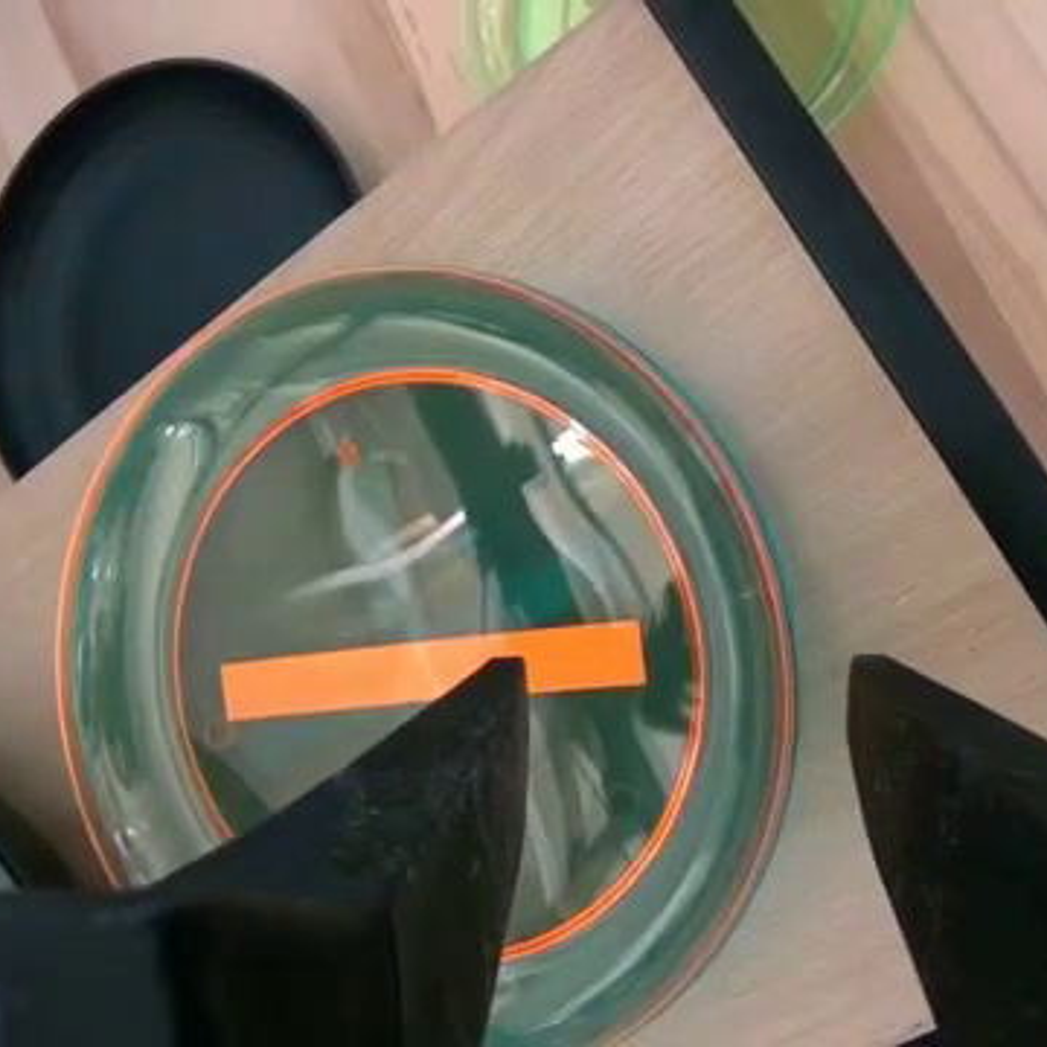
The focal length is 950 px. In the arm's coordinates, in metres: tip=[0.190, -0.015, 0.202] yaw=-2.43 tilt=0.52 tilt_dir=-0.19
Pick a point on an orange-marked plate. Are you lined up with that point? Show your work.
Orange-marked plate: at (428, 623)
Spot straight below the gripper: (786, 650)
Offset right in the picture ≈ -0.068 m
Offset up in the picture ≈ 0.004 m
Picture right, in the arm's axes = (cos(yaw), sin(yaw)) = (cos(-2.43), sin(-2.43)) = (-0.757, -0.653)
Picture up, in the arm's axes = (-sin(yaw), cos(yaw)) = (0.653, -0.757)
Move = offset right × picture right + offset up × picture up = -0.068 × (-0.757, -0.653) + 0.004 × (0.653, -0.757) = (0.054, 0.041) m
New position = tip + move = (0.190, -0.015) + (0.054, 0.041) = (0.244, 0.026) m
Distance to move = √(0.054² + 0.041²) = 0.068 m
Lined up (within 0.02 m)? 0.068 ≥ 0.02, so no
